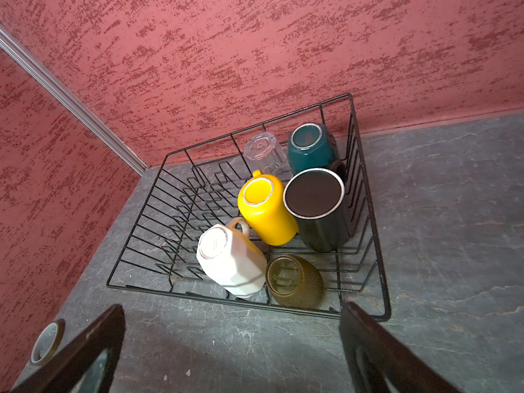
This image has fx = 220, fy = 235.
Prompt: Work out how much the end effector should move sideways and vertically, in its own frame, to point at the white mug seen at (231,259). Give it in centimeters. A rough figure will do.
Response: 1 cm to the right, then 12 cm down

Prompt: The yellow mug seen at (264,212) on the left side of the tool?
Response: no

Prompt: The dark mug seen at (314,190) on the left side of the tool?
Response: no

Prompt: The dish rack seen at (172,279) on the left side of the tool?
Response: yes

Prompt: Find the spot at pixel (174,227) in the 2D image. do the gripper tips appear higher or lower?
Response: lower

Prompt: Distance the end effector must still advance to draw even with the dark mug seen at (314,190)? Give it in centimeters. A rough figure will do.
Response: 21 cm

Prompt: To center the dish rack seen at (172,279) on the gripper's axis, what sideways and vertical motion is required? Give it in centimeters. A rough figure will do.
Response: 12 cm to the left, then 30 cm down

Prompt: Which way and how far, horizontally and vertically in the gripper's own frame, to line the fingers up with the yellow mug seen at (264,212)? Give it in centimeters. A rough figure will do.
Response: 6 cm to the right, then 9 cm down

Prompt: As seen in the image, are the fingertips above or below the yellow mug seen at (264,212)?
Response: below

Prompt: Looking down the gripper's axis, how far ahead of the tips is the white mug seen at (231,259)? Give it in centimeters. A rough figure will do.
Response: 16 cm

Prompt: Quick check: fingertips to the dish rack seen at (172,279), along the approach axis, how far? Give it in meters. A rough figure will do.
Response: 0.30 m

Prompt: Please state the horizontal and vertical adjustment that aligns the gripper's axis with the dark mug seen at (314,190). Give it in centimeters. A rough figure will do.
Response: 12 cm to the right, then 5 cm down

